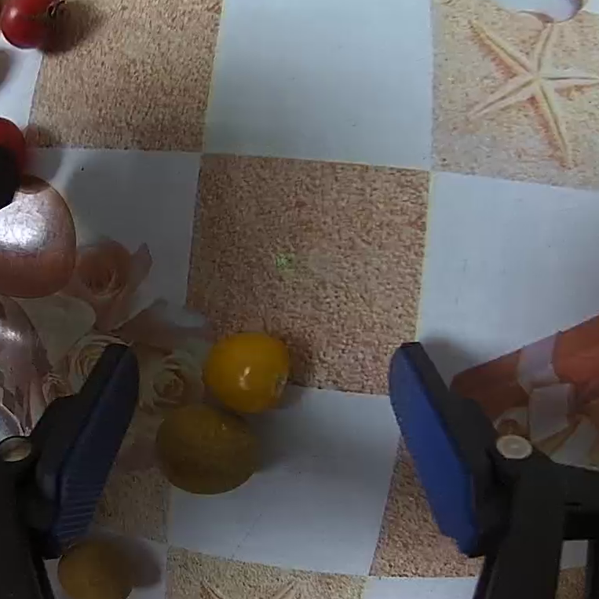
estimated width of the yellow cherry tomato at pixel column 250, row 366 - 2.1 centimetres
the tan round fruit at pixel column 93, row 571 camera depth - 11.8 centimetres
